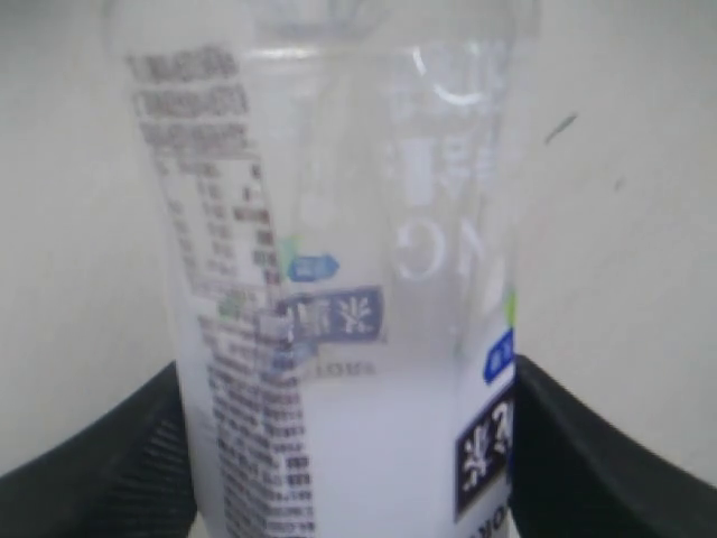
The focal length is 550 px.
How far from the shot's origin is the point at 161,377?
10.1cm

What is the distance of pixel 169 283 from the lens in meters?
0.212

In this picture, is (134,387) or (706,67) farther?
(134,387)

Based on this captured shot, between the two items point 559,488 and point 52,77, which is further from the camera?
point 52,77

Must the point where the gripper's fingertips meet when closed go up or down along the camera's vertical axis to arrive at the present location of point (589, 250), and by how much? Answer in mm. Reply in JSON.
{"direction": "up", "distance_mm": 29}

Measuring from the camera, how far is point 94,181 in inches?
7.76

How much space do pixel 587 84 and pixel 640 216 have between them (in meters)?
0.056

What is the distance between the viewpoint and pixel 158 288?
213mm

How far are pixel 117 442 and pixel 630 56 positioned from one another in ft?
0.630

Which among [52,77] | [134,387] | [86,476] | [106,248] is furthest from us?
[134,387]

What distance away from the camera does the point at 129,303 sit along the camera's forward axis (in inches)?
8.48

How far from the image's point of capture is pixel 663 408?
0.244 meters

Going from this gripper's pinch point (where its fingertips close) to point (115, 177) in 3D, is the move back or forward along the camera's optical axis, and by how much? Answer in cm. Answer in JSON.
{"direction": "forward", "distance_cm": 7.7}

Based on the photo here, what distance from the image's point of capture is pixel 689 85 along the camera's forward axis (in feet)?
0.637

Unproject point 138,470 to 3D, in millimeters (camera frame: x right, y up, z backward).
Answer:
(-30, -31, -76)

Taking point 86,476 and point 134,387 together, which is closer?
point 86,476

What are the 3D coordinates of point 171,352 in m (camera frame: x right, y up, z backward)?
(-0.074, -0.044, -0.224)

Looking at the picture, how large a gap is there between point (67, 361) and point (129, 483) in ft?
0.572

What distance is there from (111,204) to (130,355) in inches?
2.51

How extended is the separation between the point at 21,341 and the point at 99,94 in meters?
0.105

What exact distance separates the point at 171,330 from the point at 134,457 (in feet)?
0.495

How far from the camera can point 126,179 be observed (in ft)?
0.648

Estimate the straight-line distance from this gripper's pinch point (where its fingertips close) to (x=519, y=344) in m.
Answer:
0.129

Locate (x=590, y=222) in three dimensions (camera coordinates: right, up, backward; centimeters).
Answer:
(9.0, 0.8, -21.2)

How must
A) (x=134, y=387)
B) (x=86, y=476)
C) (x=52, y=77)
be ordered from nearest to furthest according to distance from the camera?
(x=86, y=476)
(x=52, y=77)
(x=134, y=387)

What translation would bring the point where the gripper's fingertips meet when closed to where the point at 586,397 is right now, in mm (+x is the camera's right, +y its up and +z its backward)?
(98, -34, -120)

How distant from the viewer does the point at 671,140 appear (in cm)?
20.1
